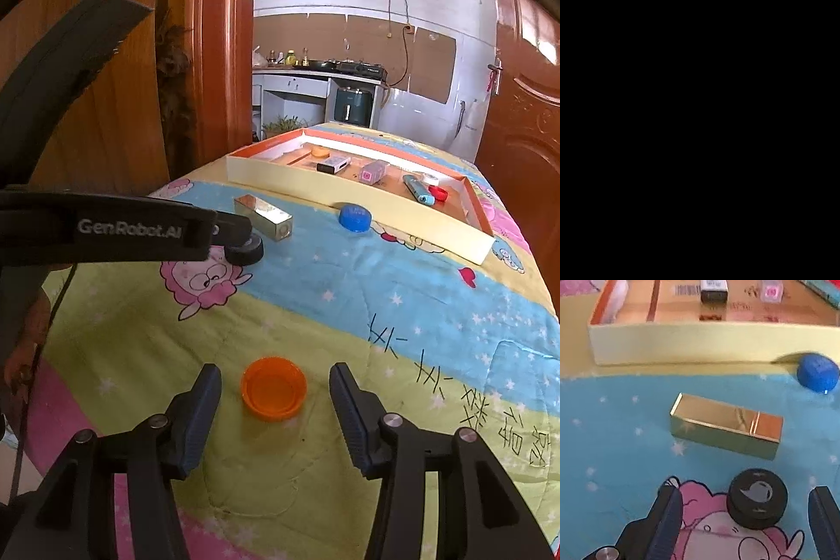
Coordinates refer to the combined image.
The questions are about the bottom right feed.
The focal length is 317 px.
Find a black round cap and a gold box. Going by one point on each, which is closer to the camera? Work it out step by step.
Black round cap: pixel (757, 505), depth ≈ 14.4 cm
Gold box: pixel (726, 430), depth ≈ 16.6 cm
Compare the depths: 14.4 < 16.6
Closer to the camera: black round cap
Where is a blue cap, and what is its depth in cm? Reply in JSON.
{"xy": [819, 373], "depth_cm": 21.4}
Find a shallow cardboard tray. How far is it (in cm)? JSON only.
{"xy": [764, 356], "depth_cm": 22.8}
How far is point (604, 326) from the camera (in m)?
0.182
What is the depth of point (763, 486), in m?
0.150
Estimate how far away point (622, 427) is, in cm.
17.4
